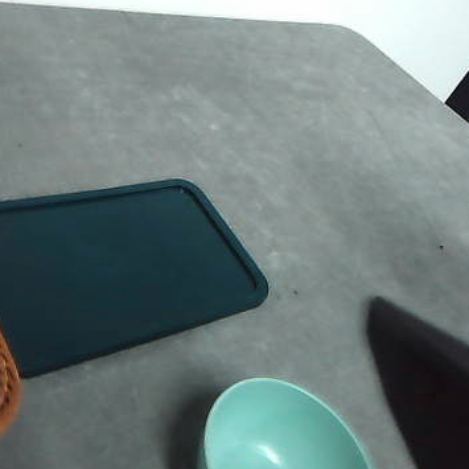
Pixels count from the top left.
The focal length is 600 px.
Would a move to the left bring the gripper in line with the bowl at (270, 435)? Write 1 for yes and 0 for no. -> 0
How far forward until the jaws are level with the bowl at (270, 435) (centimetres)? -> 23.9 cm.
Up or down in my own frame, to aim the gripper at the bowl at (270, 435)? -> Down.
